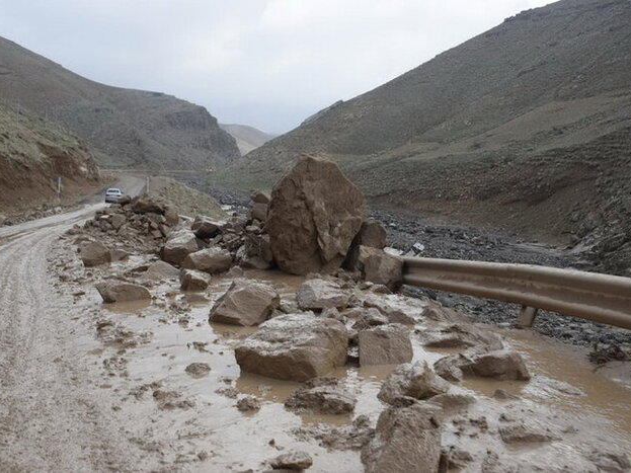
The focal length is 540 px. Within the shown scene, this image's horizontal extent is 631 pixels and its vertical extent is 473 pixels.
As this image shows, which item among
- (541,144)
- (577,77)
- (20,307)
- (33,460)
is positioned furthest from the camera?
(577,77)

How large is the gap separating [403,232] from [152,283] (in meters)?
18.0

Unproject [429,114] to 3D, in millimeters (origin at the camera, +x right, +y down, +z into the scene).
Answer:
(15977, -16988, 75586)

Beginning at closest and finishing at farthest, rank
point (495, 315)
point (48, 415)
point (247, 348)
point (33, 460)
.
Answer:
point (33, 460), point (48, 415), point (247, 348), point (495, 315)

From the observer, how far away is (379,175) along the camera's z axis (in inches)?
1862

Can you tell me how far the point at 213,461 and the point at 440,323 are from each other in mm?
3853

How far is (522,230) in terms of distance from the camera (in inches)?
1070

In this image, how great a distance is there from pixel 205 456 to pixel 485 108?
6540 cm

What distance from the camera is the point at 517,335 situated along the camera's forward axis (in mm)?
6110

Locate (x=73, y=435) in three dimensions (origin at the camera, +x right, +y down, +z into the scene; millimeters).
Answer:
(-1458, 1195, 3207)

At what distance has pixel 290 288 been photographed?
8.30 metres

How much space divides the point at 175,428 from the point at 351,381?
148cm

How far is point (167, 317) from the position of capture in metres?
6.29

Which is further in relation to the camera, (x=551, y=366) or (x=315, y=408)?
(x=551, y=366)

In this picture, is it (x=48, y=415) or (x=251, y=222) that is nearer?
(x=48, y=415)

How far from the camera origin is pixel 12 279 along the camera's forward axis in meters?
8.63

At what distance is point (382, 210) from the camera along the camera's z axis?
127ft

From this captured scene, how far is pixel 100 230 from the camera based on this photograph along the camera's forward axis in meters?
14.5

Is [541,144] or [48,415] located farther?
[541,144]

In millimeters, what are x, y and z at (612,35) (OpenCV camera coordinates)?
(34107, -23064, 62698)

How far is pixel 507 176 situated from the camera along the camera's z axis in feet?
110

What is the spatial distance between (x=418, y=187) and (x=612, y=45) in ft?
114

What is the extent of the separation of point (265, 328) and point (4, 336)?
8.88 ft
